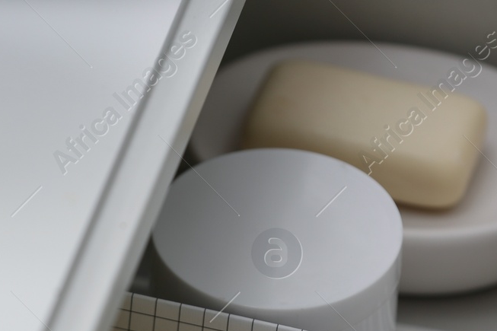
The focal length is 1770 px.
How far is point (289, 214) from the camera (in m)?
0.562
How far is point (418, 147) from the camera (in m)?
0.598
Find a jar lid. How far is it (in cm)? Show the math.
Position in the image: (281, 239)
Endpoints: (157, 224), (398, 253)
Apparent size = sqrt((398 - 157)^2 + (253 - 224)^2) = 243 px
Actual size: about 7.6 cm
Distance from the camera = focal length * actual size / apparent size = 1770 * 7.6 / 243 = 55.4 cm
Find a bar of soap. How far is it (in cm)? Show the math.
Position in the image: (374, 128)
Endpoints: (258, 97), (479, 154)
Apparent size = sqrt((479 - 258)^2 + (154 - 97)^2) = 228 px
Actual size: about 7.9 cm
Distance from the camera = focal length * actual size / apparent size = 1770 * 7.9 / 228 = 61.3 cm
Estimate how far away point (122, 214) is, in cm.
44.6
